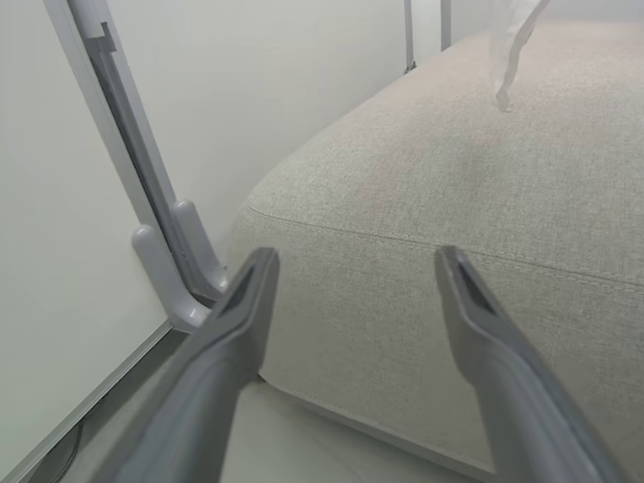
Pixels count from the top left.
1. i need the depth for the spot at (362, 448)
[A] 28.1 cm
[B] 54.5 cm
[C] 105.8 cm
[B]
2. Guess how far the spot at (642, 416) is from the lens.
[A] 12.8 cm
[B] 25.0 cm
[B]
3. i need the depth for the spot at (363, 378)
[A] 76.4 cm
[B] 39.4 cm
[B]
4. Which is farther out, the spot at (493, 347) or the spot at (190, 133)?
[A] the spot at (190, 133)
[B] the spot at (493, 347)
[A]
